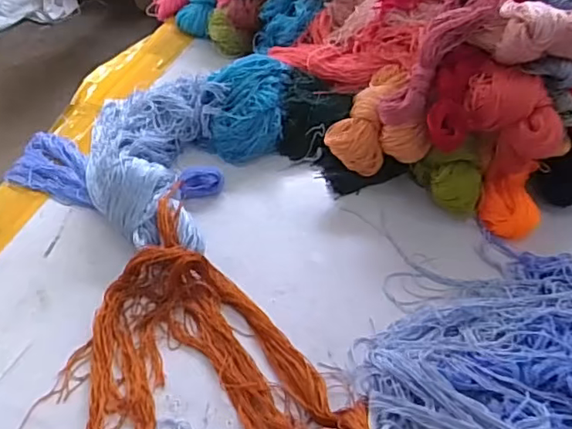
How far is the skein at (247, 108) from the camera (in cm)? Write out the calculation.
Edges: (247, 55), (247, 161)
Real size ≈ 15.1 cm
Apparent size = 161 - 55 = 106 px
Focal length ≈ 550 px
Depth = focal length * real size / apparent size = 550 * 15.1 / 106 = 78.3 cm
